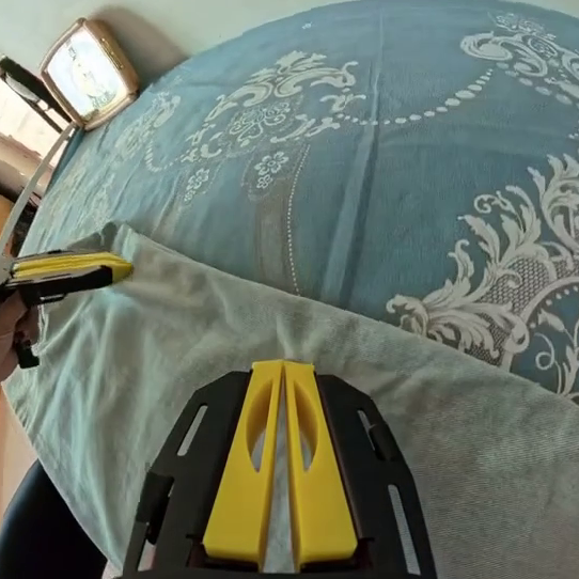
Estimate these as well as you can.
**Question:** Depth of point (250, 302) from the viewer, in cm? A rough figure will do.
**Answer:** 23 centimetres

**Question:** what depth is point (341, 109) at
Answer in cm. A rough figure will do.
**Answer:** 32 centimetres

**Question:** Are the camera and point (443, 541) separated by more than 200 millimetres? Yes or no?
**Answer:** no

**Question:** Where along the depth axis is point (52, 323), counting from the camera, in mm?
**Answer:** 371 millimetres

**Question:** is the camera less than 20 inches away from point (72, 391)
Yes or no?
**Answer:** yes

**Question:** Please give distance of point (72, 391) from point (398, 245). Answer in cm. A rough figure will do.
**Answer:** 37 centimetres

